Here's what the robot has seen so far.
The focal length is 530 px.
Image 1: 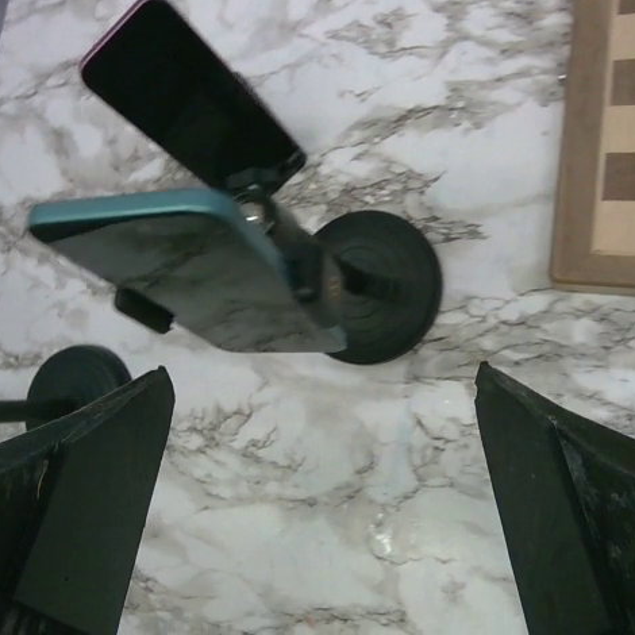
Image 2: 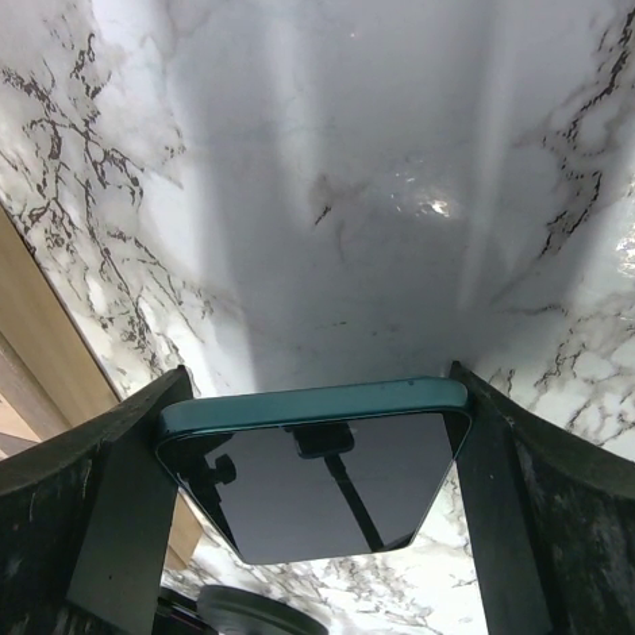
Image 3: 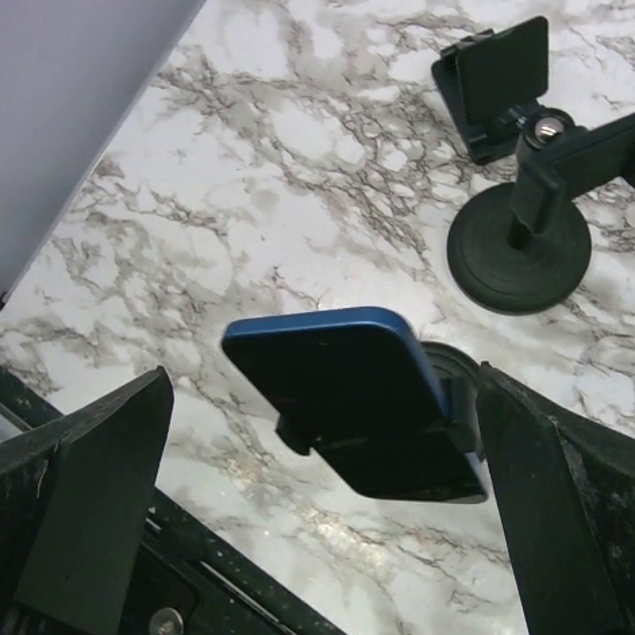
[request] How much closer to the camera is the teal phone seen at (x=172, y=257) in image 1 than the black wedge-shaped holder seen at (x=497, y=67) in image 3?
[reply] 22.0 cm
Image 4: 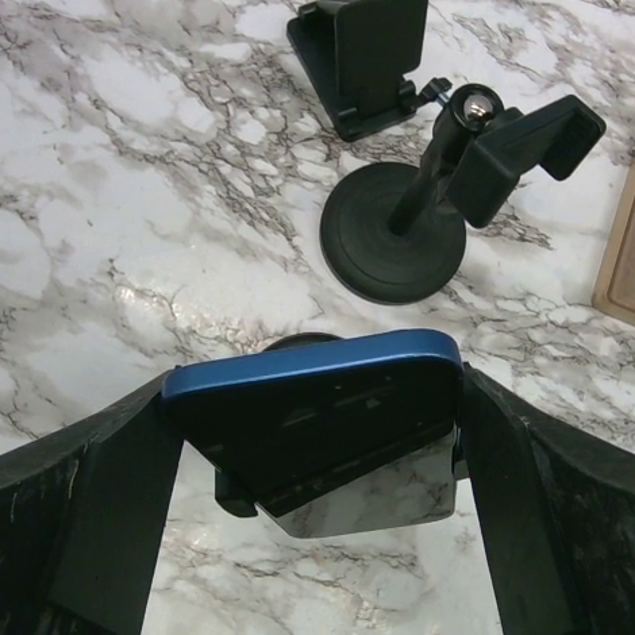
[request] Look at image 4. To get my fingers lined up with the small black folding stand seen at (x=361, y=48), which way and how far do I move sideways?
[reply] Right by 2.0 cm
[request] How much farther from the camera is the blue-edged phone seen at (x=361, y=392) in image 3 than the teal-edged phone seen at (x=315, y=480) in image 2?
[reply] 5.2 cm
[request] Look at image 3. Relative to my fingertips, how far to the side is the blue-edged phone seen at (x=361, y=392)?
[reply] Right by 1.3 cm
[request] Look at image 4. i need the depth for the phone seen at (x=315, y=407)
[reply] Around 13.4 cm
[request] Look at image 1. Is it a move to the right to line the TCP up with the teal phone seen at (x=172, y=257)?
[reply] Nope
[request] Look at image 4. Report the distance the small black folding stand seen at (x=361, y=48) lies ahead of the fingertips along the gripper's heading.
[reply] Around 28.5 cm
